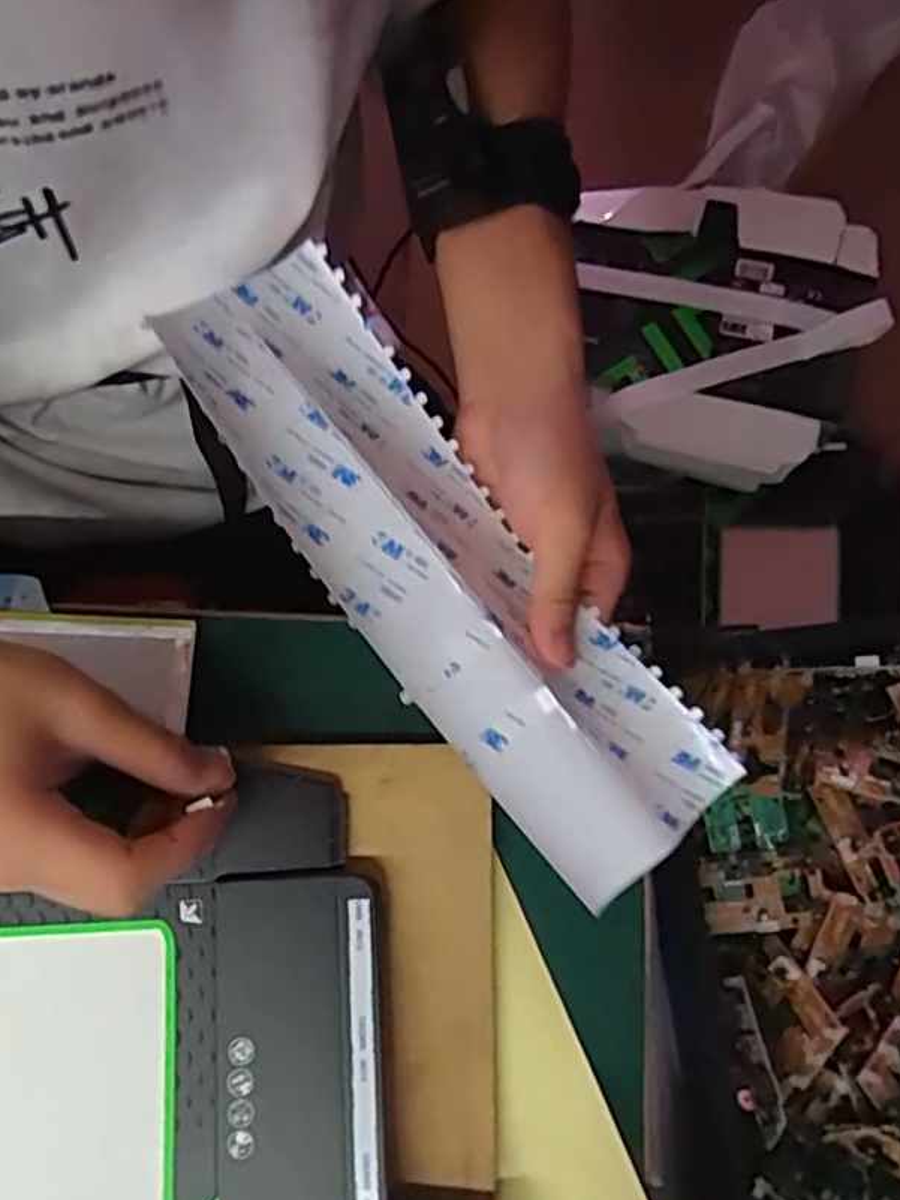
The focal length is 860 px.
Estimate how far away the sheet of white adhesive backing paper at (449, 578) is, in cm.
35.2
